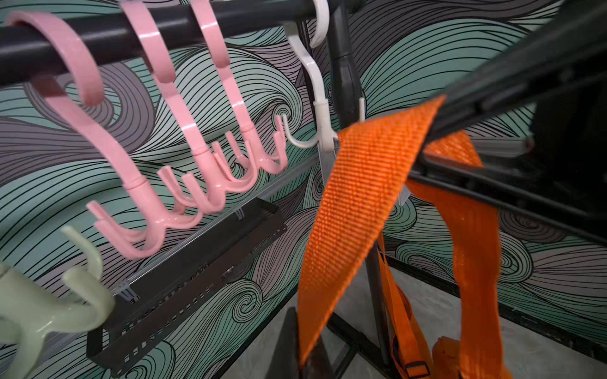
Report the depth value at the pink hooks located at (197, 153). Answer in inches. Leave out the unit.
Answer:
5.4
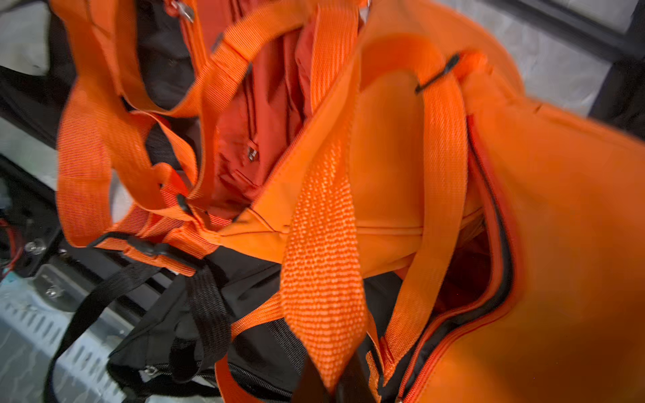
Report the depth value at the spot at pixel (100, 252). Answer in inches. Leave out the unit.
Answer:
9.5
